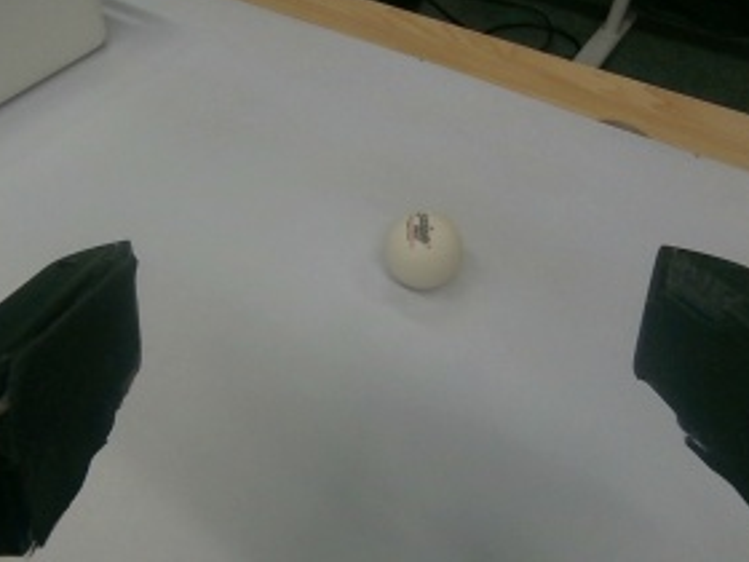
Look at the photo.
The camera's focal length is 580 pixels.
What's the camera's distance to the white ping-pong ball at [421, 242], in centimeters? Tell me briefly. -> The white ping-pong ball at [421, 242] lies at roughly 28.1 centimeters from the camera.
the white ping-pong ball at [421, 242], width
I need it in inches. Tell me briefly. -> Side to side, the width of the white ping-pong ball at [421, 242] is about 1.4 inches.
